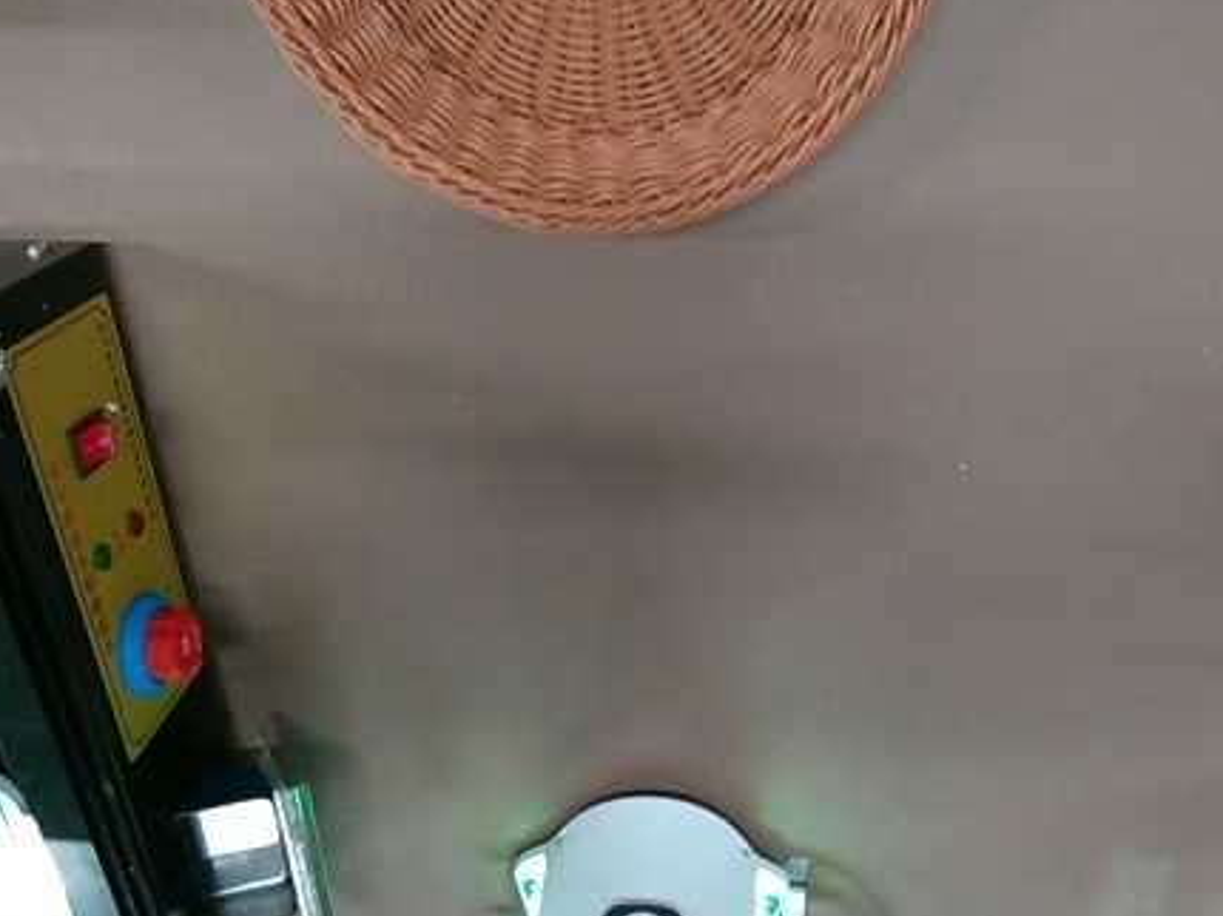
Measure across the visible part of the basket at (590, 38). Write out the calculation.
True span ≈ 24.9 cm
Edges: (291, 64), (897, 64)
Span in pixels = 897 − 291 = 606 px
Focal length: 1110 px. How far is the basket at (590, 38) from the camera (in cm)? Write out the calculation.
Distance = focal length × true span / span in pixels = 1110 × 24.9 / 606 = 45.6 cm
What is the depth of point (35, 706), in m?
0.541
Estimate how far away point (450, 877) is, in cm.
78.1
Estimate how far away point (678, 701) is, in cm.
68.9
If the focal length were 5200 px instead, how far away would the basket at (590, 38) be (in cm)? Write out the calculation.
Distance = focal length × true span / span in pixels = 5200 × 24.9 / 606 = 213.7 cm
